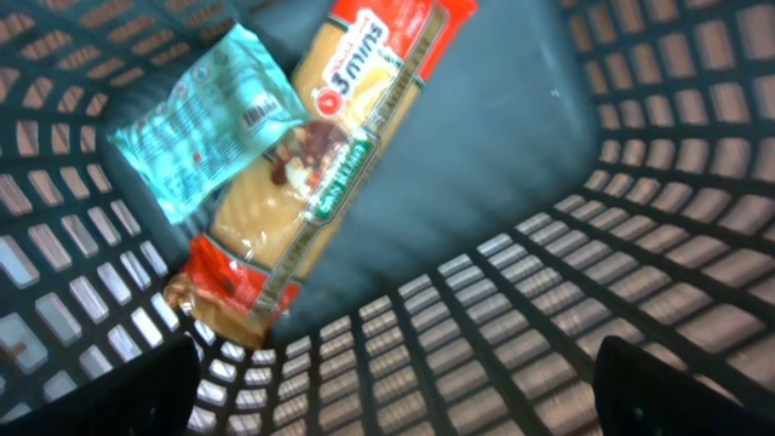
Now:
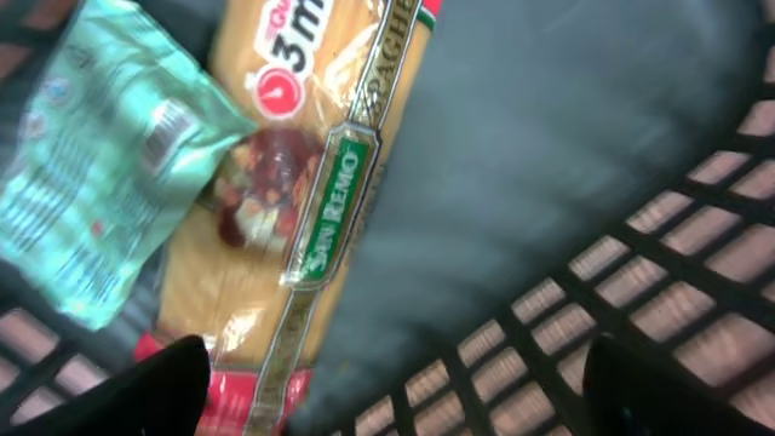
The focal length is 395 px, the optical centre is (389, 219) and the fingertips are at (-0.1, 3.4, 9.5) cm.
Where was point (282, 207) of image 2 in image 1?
[313, 167]
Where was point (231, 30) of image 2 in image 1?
[309, 64]
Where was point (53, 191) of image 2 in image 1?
[177, 128]
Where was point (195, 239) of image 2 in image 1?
[254, 178]
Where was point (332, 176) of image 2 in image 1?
[347, 156]
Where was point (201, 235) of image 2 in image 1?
[259, 176]
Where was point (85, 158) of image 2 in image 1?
[203, 113]
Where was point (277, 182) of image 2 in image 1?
[315, 152]
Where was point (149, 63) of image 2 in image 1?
[260, 71]
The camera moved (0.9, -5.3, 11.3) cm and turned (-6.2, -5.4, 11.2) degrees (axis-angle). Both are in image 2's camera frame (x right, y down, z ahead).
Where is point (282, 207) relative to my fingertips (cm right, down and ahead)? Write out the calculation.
Same point in image 1: (313, 167)
Lens distortion: small
Without the rotation = (313, 167) rotated by (6.2, 5.4, -11.2) degrees = (337, 136)
Parallax in y = 136 - 207 = -71 px
Pixels from centre = 136 - 219 = -83 px
Depth = (focal length * move down - pixels from centre * move ahead) / parallax = (395 * (-5.3) - (-83) * 11.3) / (-71) = (-2093.5 - (-937.9)) / (-71) = -1155.6 / (-71) = 16.3 cm
Right of the camera = (x - centre x) * depth / focal length = (282 - 389) * 16.3 / 395 = -4.4 cm
Down from the camera = (y - centre y) * depth / focal length = (207 - 219) * 16.3 / 395 = -0.5 cm
Offset = (right, down, depth) - fingertips = (-4.4, -0.5, 16.3) - (-0.1, 3.4, 9.5) = (-4.3, -3.9, 6.8) cm
If I closed now, would that point be between the fingertips? no
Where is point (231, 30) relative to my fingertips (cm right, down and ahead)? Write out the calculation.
Same point in image 1: (309, 64)
Lens distortion: small
Without the rotation = (309, 64) rotated by (6.2, 5.4, -11.2) degrees = (311, 32)
Parallax in x = 311 - 231 = 80 px
Pixels from centre = 311 - 389 = -78 px
Depth = (focal length * move right - pixels from centre * move ahead) / parallax = (395 * 0.9 - (-78) * 11.3) / 80 = (355.5 - (-881.4)) / 80 = 1236.9 / 80 = 15.5 cm
Right of the camera = (x - centre x) * depth / focal length = (231 - 389) * 15.5 / 395 = -6.2 cm
Down from the camera = (y - centre y) * depth / focal length = (30 - 219) * 15.5 / 395 = -7.4 cm
Offset = (right, down, depth) - fingertips = (-6.2, -7.4, 15.5) - (-0.1, 3.4, 9.5) = (-6.1, -10.8, 6.0) cm
If I closed now, would that point be between the fingertips? no
